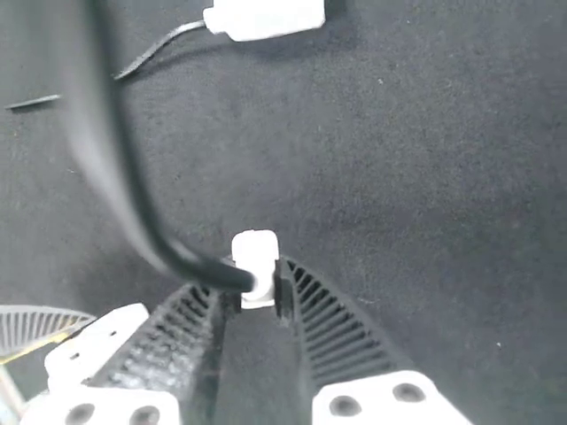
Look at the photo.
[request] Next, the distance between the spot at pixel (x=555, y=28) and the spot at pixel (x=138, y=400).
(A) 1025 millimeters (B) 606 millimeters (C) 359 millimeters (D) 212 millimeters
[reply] D
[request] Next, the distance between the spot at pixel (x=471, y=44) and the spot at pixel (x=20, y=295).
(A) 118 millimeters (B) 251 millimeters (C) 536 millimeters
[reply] B
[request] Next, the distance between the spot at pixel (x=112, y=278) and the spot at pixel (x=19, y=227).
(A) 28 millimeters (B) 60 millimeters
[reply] B
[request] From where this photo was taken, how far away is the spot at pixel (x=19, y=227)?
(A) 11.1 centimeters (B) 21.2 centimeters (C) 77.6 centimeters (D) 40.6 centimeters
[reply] B
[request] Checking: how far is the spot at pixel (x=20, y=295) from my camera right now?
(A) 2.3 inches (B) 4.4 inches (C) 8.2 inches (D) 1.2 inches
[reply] C
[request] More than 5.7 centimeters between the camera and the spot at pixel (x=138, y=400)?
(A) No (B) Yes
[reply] B
